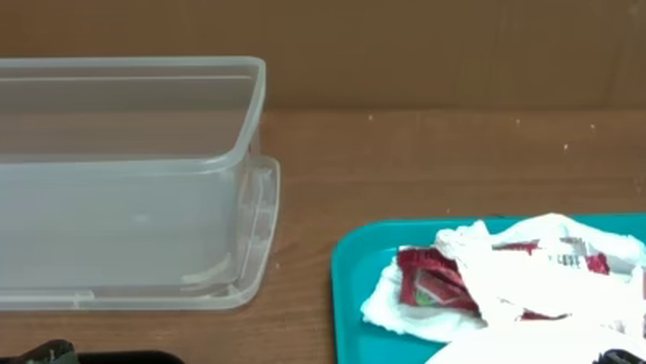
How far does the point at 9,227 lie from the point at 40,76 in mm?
172

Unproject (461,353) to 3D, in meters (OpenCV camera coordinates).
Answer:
(0.070, 0.086, 0.266)

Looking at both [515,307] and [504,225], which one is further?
[504,225]

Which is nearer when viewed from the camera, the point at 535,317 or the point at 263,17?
the point at 535,317

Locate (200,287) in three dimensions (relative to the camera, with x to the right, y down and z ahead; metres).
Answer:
(-0.080, 0.069, 0.352)

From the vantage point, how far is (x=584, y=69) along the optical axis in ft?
1.933

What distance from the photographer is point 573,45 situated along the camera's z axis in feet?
1.885

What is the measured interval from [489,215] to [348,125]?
8.15 inches

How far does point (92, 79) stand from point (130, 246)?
0.561 feet

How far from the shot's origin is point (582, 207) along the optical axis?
17.12 inches

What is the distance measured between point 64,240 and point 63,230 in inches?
0.59

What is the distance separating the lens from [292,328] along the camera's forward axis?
1.073ft

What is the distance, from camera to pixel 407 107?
0.617 metres

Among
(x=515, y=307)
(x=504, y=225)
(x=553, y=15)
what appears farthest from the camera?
(x=553, y=15)

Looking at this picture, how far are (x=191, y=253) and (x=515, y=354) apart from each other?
0.687 feet

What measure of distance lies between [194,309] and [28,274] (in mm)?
115

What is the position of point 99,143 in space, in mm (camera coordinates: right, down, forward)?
(-201, -35, 485)

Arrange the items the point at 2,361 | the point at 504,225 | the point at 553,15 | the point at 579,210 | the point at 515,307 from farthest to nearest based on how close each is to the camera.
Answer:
1. the point at 553,15
2. the point at 579,210
3. the point at 504,225
4. the point at 515,307
5. the point at 2,361

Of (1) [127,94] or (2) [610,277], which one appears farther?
(1) [127,94]

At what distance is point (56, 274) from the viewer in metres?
0.355

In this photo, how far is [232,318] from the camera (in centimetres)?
33.5

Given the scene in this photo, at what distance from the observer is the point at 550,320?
30.0 cm

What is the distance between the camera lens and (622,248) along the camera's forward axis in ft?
1.203
